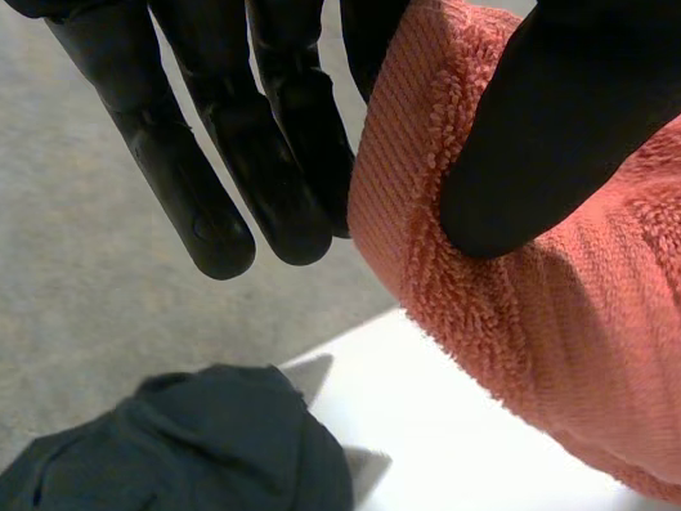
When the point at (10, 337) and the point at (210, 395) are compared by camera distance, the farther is the point at (10, 337).
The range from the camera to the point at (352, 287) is 68.3 cm.
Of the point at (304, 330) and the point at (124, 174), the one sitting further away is the point at (304, 330).
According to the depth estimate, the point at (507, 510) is 28.1 cm from the camera.
